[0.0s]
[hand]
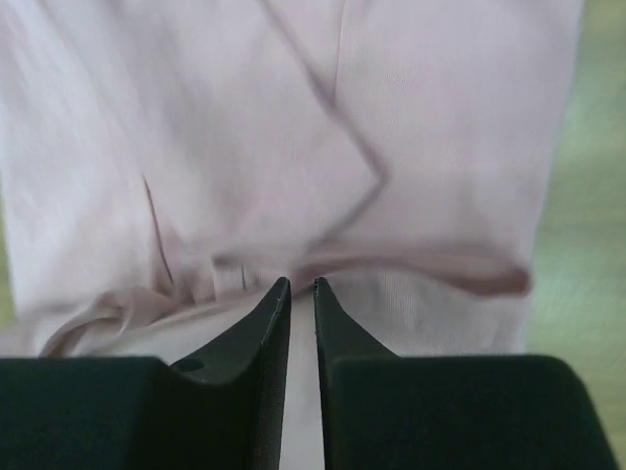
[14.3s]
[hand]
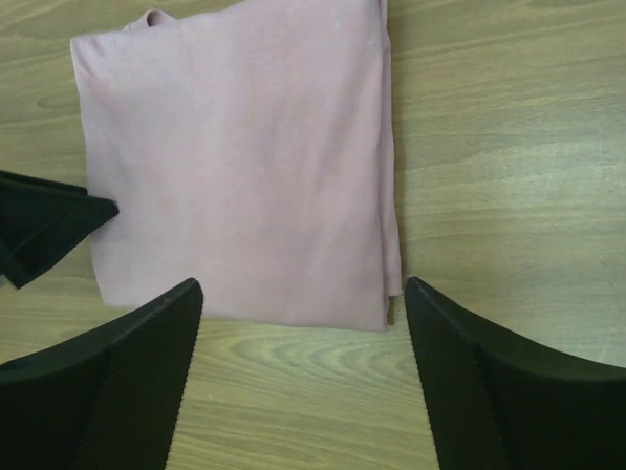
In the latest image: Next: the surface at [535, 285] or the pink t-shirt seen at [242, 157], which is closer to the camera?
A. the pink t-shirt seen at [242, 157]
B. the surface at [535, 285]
B
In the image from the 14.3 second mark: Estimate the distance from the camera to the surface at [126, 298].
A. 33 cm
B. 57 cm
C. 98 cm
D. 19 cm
A
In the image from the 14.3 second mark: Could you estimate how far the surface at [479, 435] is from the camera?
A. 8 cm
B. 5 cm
A
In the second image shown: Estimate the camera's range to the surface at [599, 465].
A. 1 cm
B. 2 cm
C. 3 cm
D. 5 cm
D
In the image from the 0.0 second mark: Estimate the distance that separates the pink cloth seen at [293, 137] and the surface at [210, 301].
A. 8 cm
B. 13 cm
A
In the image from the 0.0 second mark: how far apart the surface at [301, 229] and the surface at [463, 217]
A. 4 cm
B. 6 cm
B
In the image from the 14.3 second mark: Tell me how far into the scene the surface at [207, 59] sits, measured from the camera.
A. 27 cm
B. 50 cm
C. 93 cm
A
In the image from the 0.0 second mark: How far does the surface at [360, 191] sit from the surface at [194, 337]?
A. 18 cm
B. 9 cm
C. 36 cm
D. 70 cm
B
